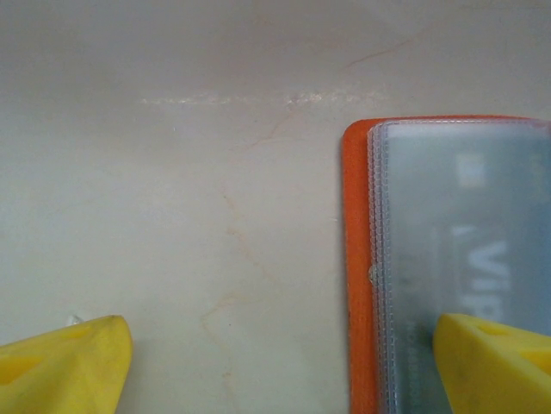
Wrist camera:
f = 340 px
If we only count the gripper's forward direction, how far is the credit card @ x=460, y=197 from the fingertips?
0.029 m

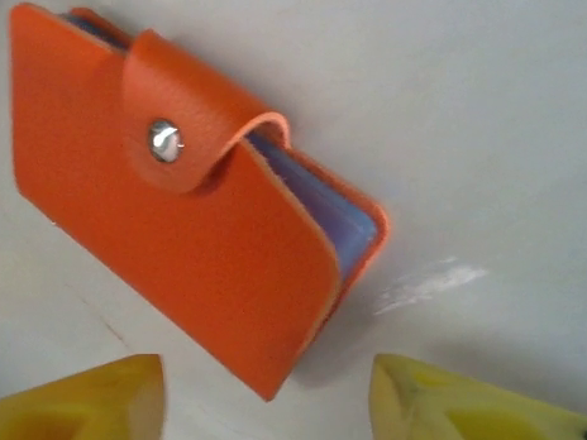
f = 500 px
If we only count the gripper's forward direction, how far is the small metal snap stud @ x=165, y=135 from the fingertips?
0.024 m

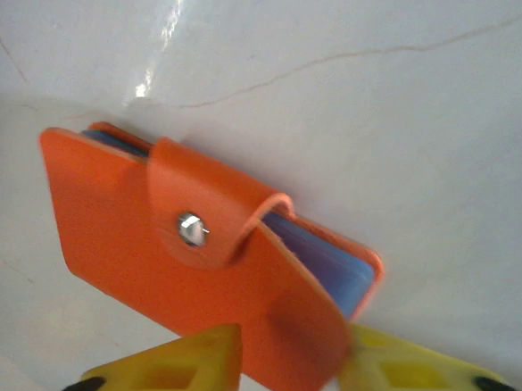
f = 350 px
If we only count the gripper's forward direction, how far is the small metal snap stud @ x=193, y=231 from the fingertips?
0.006 m

